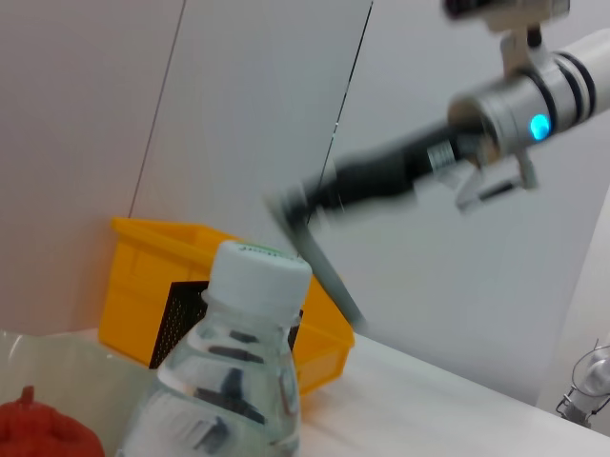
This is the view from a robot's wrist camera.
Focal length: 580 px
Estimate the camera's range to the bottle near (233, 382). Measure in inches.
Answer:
Its depth is about 6.9 in.
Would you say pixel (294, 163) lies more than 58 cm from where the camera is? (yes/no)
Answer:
yes
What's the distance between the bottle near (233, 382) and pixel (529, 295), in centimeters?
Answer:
Just about 74.1 cm.
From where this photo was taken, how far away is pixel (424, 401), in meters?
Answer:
0.672 m or so.
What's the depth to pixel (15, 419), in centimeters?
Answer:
26.4 cm or so.
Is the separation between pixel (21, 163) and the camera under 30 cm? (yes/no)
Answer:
no
